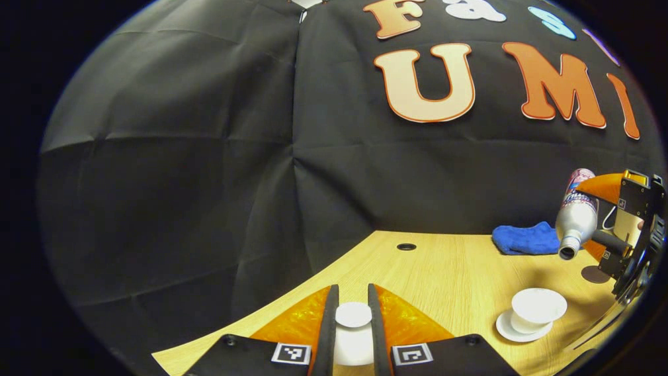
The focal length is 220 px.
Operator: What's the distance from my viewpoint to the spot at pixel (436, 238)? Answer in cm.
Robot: 59.3 cm
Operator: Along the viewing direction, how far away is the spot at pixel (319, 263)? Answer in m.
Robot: 0.808 m
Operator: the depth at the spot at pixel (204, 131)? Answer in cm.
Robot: 43.5 cm
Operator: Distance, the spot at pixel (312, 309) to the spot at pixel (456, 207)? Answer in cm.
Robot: 62.0 cm
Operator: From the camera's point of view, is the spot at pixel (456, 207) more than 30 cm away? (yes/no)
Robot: yes
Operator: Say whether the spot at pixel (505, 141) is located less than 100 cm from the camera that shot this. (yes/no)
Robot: yes
